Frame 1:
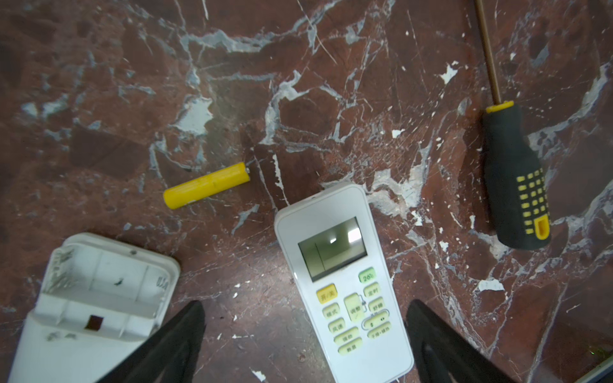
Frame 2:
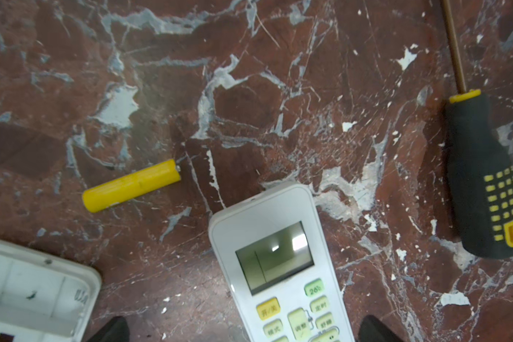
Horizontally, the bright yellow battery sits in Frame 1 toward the left.
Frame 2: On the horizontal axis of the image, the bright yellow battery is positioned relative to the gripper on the left.
